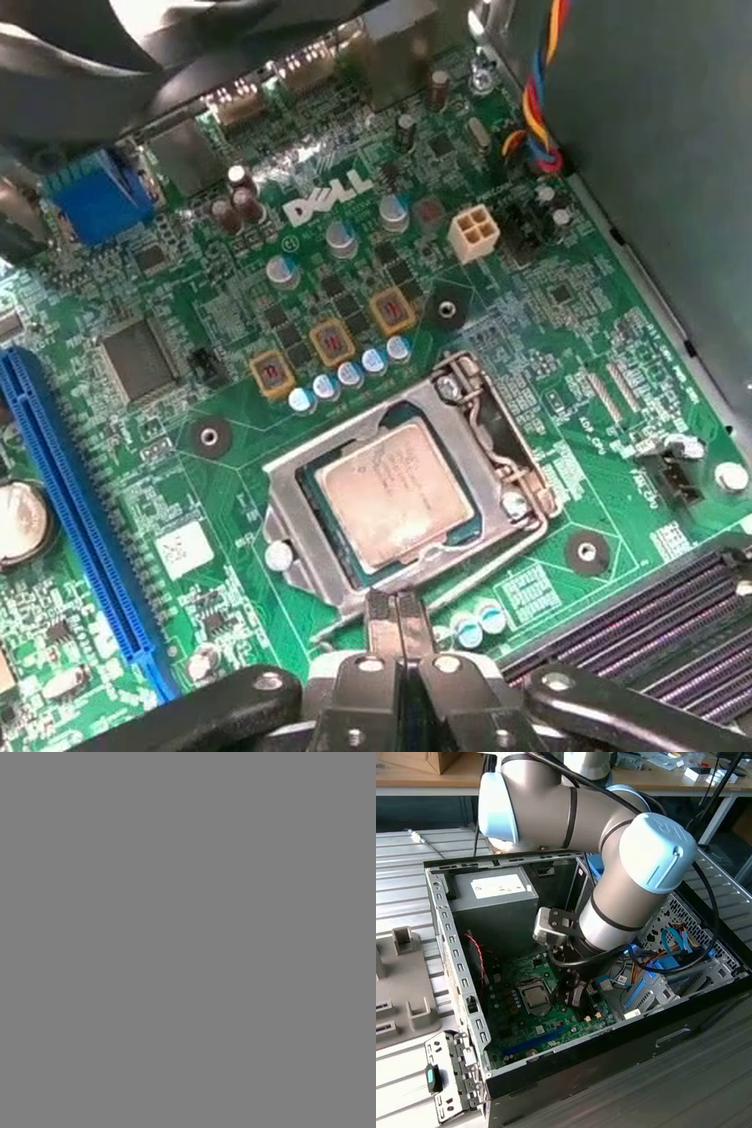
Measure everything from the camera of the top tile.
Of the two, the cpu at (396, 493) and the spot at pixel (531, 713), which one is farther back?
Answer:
The cpu at (396, 493)
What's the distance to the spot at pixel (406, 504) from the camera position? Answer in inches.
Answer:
Around 6.3 in
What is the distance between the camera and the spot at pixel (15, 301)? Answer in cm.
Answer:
Around 17.5 cm
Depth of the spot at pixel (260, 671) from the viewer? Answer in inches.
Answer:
Around 3.8 in
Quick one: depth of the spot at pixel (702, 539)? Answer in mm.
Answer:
Around 164 mm
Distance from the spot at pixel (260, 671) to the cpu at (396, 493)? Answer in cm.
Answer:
Around 7.0 cm
